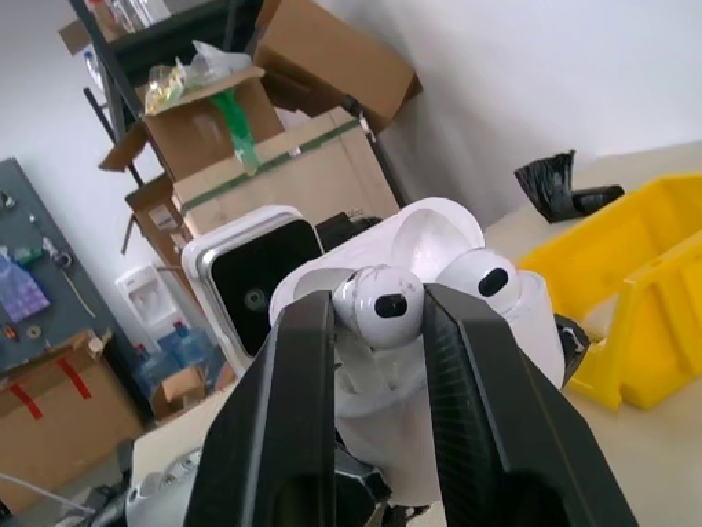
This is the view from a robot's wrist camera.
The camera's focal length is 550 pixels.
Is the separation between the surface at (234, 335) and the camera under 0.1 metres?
No
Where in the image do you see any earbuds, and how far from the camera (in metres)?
(376, 306), 0.096 metres
